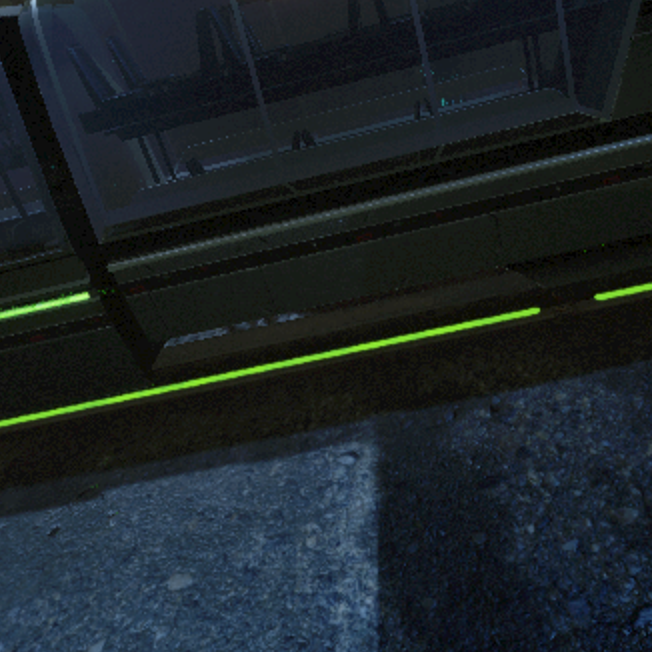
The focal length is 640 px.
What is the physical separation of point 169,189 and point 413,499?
462 centimetres

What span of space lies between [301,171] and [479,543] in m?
4.38

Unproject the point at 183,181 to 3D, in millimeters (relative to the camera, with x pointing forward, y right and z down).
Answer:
(7733, -1681, -1741)

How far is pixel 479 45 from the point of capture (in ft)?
24.5

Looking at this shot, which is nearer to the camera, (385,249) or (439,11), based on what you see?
(385,249)

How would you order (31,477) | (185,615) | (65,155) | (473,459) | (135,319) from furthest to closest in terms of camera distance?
(31,477) → (135,319) → (65,155) → (473,459) → (185,615)

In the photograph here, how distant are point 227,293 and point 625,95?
17.0ft

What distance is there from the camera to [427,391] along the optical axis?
350 inches

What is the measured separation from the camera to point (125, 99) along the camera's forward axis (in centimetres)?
764

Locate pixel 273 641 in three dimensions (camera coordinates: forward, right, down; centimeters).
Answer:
(615, -47, 293)

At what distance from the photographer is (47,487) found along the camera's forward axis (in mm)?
9522

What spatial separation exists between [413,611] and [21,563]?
5046 mm

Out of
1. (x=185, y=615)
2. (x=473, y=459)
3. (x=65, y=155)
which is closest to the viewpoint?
(x=185, y=615)

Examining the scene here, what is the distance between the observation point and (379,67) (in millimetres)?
7637

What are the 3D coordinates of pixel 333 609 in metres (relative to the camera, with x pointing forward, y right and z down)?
(6.25, 0.09, 2.70)

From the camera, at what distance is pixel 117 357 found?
8.88 meters

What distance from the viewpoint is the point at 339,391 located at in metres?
9.52

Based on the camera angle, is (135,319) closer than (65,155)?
No

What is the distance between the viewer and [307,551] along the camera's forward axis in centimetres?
699

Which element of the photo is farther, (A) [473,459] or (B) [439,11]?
(B) [439,11]

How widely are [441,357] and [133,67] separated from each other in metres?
5.96

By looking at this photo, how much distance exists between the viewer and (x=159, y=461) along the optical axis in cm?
928

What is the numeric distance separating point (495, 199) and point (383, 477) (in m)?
3.53
